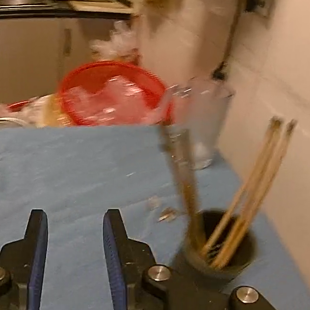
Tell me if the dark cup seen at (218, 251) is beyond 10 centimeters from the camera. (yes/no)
Yes.
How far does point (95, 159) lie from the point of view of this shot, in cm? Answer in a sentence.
It's 50.0 centimeters away.
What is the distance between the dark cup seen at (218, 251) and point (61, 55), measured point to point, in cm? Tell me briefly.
Close to 130.5 centimeters.
